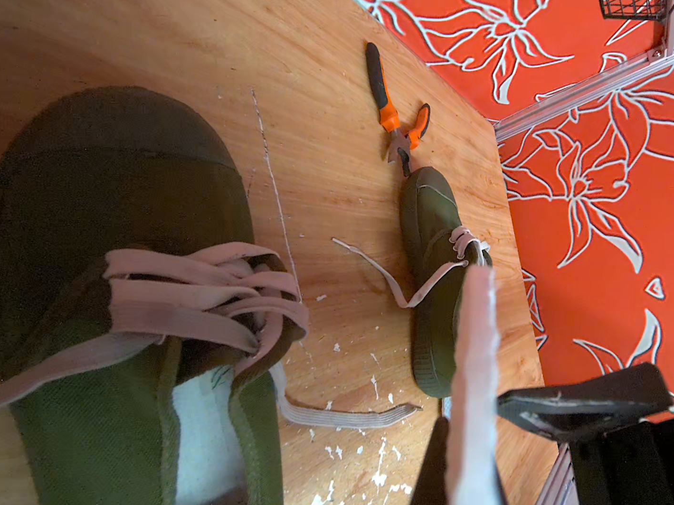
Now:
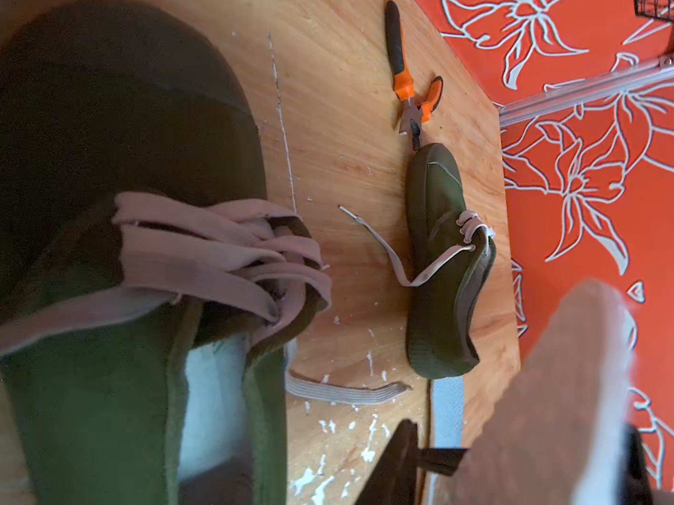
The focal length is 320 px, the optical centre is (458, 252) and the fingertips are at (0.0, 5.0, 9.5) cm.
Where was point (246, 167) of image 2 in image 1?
[230, 214]
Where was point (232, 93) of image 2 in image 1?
[213, 150]
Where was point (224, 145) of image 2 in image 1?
[208, 197]
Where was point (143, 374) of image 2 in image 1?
[139, 411]
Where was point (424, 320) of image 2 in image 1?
[427, 339]
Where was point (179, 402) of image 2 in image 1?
[172, 435]
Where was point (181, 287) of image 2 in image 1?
[161, 328]
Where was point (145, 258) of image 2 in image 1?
[129, 306]
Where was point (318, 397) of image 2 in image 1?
[322, 424]
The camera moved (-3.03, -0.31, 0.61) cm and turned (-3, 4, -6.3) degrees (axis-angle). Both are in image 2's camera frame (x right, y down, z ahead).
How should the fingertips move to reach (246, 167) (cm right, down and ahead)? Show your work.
Match in image 1: (230, 214)
Lens distortion: small
With the camera's turn undone = (230, 214) rotated by (3, -4, 6.3) degrees = (199, 167)
Parallax in x = 199 − 246 = -47 px
Pixels from centre = 199 − 458 = -259 px
Depth = (focal length × move right − pixels from centre × move ahead) ÷ parallax = (320 × (-3.03) − (-259) × 0.61) ÷ (-47) = (-969.6 − (-157.99)) ÷ (-47) = -811.61 ÷ (-47) = 17.3 cm
Right of the camera ≈ -11.5 cm
Down from the camera ≈ -4.3 cm
From the fingertips = (right, down, depth) − fingertips = (-11.5, -4.3, 17.3) − (0.0, 5.0, 9.5) = (-11.5, -9.3, 7.8) cm
If I closed now, would that point be between the fingertips? no
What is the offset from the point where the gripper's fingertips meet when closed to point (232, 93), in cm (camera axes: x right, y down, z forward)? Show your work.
Match in image 1: (213, 150)
Lens distortion: small
With the camera's turn undone = (213, 150) rotated by (3, -4, 6.3) degrees = (185, 95)
Parallax in x = 185 − 232 = -47 px
Pixels from centre = 185 − 458 = -273 px
Depth = (focal length × move right − pixels from centre × move ahead) ÷ parallax = (320 × (-3.03) − (-273) × 0.61) ÷ (-47) = (-969.6 − (-166.53)) ÷ (-47) = -803.07 ÷ (-47) = 17.1 cm
Right of the camera ≈ -12.2 cm
Down from the camera ≈ -8.0 cm
From the fingertips = (right, down, depth) − fingertips = (-12.2, -8.0, 17.1) − (0.0, 5.0, 9.5) = (-12.2, -13.0, 7.6) cm
If I closed now, would that point be between the fingertips? no
